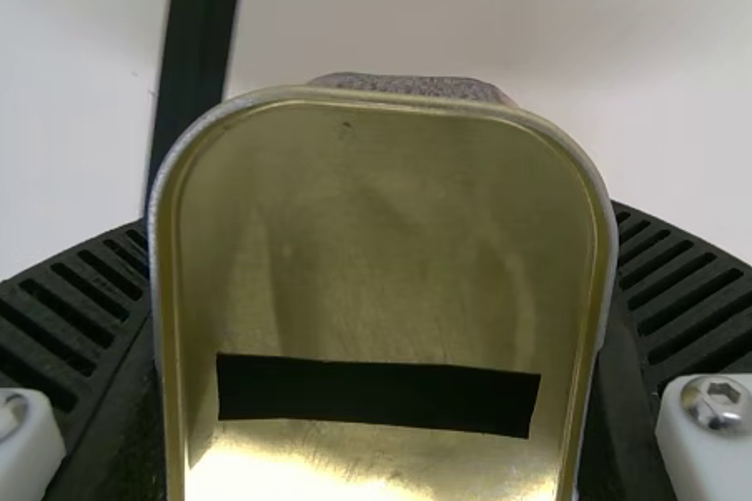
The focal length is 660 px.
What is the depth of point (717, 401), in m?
0.064
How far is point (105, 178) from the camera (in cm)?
18.3
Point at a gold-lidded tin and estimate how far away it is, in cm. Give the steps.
Pixel: (340, 232)
Opposite edges: (158, 325), (603, 325)
Span in the image = 603 - 158 = 445 px
Physical span: about 5.5 cm
Depth = focal length * physical span / span in the image = 660 * 5.5 / 445 = 8.2 cm
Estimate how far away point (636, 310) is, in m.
0.086
